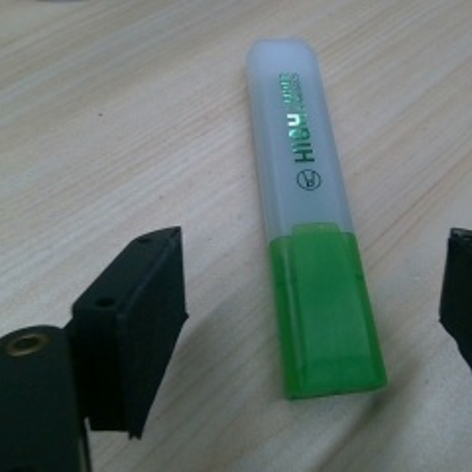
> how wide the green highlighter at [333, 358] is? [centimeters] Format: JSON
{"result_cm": 2.3}
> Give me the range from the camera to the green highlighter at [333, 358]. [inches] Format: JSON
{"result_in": 4.0}
